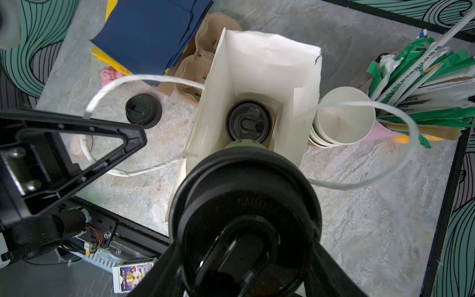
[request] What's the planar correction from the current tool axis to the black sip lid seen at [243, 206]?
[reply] 1 millimeter right, 30 millimeters up.
